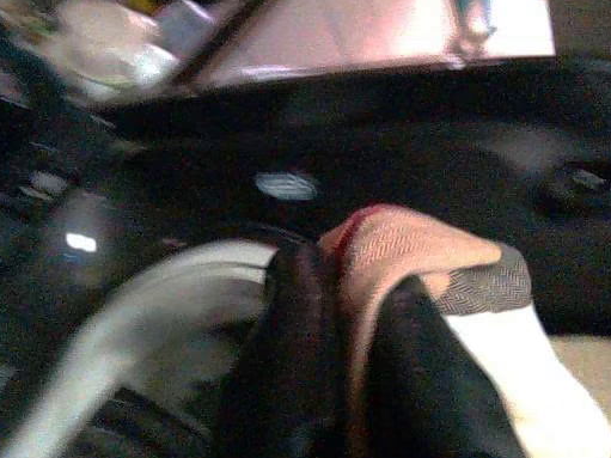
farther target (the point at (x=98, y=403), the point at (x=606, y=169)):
The point at (x=98, y=403)
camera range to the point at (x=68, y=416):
40 cm
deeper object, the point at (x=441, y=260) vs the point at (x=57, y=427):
The point at (x=57, y=427)
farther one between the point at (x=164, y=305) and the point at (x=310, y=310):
The point at (x=164, y=305)
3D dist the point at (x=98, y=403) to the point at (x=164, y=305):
12 cm
